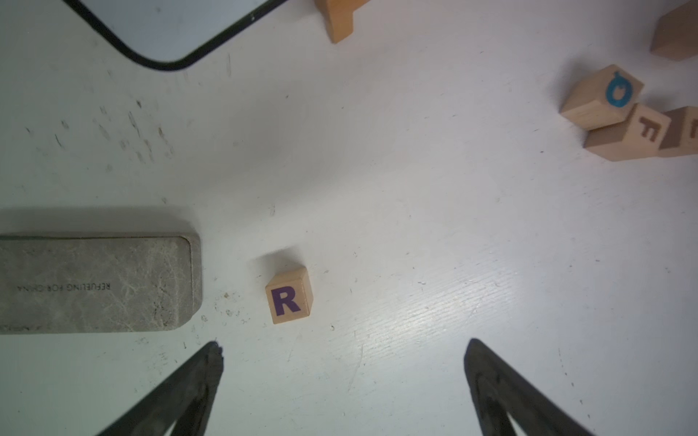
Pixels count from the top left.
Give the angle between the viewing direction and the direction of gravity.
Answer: 5 degrees
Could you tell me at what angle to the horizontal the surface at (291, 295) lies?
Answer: 1 degree
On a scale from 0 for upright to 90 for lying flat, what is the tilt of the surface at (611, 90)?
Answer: 88 degrees
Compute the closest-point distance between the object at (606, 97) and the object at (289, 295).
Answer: 24.4 centimeters
